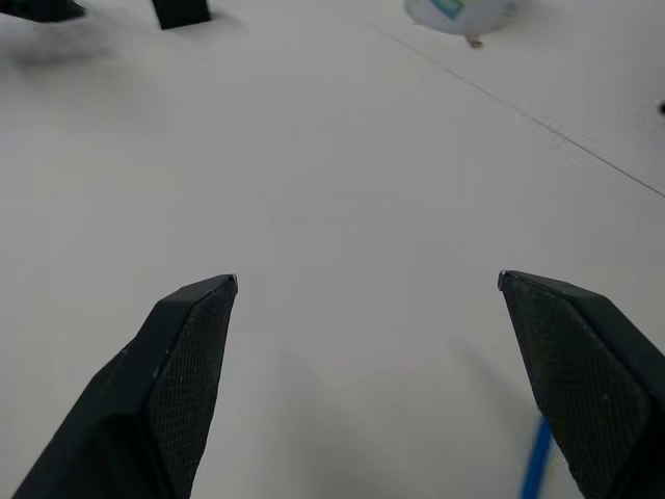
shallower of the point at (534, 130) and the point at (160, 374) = the point at (160, 374)
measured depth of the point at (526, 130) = 27.3 cm
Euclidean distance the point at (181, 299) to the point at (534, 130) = 27.1 cm
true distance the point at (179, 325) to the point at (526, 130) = 27.4 cm
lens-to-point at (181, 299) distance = 7.8 cm
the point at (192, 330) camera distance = 7.2 cm
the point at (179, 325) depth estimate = 6.9 cm
